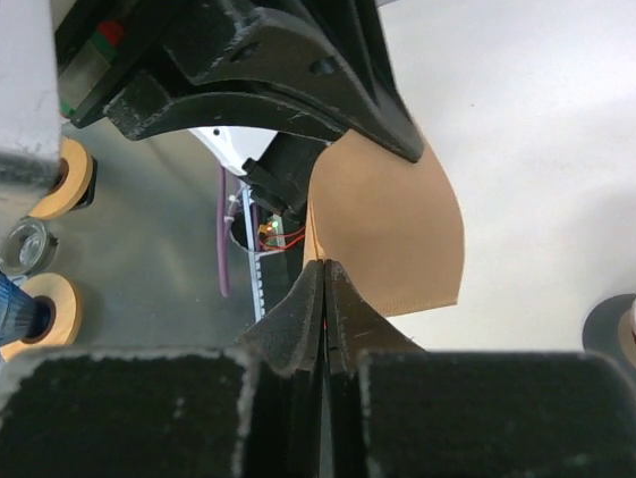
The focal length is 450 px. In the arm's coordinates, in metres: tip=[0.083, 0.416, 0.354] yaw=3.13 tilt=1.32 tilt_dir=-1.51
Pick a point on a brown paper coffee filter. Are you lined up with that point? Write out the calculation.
Brown paper coffee filter: pixel (384, 217)
Where the gripper would land if lowered vertically: (419, 368)
Error right in the image ≈ 0.019 m (as if seen from straight overhead; perspective puts the point's pixel left of the landing spot)
Error up in the image ≈ 0.025 m
Image right, in the arm's axes = (cos(yaw), sin(yaw)) = (cos(3.13), sin(3.13)) = (-1.000, 0.012)
Image up, in the arm's axes = (-sin(yaw), cos(yaw)) = (-0.012, -1.000)
Move = error right × image right + error up × image up = 0.019 × (-1.000, 0.012) + 0.025 × (-0.012, -1.000) = (-0.019, -0.025) m
Goal = tip + move = (0.083, 0.416) + (-0.019, -0.025) = (0.064, 0.391) m
Distance to move = √((-0.019)² + (-0.025)²) = 0.031 m
Lined up (within 0.02 m)? 0.031 ≥ 0.02, so no
